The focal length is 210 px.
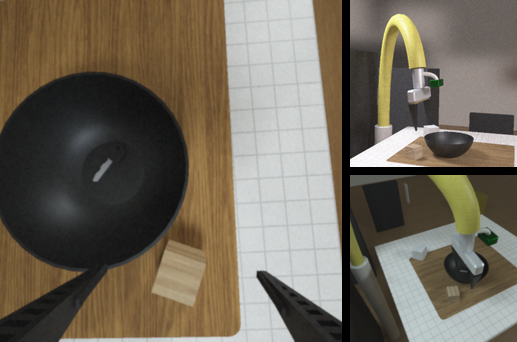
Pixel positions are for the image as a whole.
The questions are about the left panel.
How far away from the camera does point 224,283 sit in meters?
0.25

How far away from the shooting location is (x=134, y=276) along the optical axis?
10.14 inches

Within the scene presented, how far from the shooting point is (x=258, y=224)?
9.77 inches

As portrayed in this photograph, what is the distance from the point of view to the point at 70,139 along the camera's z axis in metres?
0.26

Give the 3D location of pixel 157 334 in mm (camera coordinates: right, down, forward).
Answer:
(-14, 188, 250)

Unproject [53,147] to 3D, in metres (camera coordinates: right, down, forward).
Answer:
(-0.134, -0.028, 0.256)

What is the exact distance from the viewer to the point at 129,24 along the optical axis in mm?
284

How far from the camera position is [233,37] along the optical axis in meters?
0.27

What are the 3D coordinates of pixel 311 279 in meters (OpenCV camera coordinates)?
(0.163, 0.124, 0.237)

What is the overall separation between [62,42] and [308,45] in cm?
31.7

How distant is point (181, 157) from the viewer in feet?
0.68

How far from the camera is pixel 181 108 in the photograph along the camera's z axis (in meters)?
0.27

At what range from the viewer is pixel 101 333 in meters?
0.26
